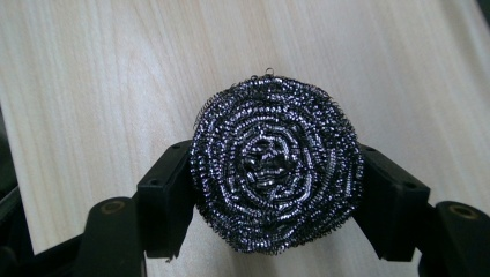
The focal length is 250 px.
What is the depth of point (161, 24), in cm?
12.4
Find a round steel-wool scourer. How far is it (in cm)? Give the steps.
Pixel: (276, 157)
Edge pixels: (244, 82), (302, 242)
Size in the image = sqrt((302 - 244)^2 + (242 - 82)^2) = 170 px
Physical size ≈ 4.6 cm
Depth = focal length * physical size / size in the image = 250 * 4.6 / 170 = 6.8 cm
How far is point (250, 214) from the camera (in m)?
0.063
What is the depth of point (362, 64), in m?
0.121
